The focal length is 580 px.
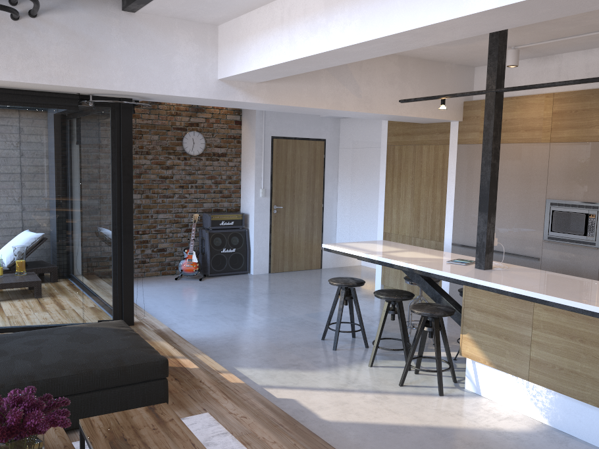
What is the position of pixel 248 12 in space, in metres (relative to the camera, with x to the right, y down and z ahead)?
(-0.39, -1.63, 4.51)

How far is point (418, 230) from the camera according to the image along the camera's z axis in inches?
288

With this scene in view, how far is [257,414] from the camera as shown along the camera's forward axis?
11.6ft

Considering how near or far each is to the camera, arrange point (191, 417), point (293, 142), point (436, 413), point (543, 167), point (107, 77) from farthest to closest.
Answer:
1. point (293, 142)
2. point (543, 167)
3. point (107, 77)
4. point (436, 413)
5. point (191, 417)

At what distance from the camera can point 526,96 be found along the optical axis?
5.93 m

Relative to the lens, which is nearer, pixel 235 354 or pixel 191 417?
pixel 191 417

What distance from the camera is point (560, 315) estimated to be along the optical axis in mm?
3734

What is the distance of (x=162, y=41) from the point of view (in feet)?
15.6

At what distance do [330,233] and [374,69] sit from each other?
13.6ft

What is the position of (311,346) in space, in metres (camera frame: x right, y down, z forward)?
(0.11, 1.16, 5.51)

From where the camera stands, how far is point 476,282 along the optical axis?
14.1ft

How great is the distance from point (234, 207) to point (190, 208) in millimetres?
732

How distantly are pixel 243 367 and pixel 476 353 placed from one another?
1892mm

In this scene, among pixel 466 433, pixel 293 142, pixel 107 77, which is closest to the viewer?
pixel 466 433

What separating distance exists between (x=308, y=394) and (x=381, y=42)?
2.56 m

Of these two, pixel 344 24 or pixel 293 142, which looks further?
pixel 293 142

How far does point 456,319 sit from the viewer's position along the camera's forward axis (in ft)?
16.3

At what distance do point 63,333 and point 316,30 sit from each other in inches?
100

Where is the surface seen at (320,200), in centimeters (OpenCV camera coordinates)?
(34, -40, 949)

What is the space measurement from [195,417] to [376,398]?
149cm

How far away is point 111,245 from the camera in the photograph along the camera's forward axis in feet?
17.3

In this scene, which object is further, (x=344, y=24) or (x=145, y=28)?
(x=145, y=28)

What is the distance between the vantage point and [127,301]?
17.4 ft
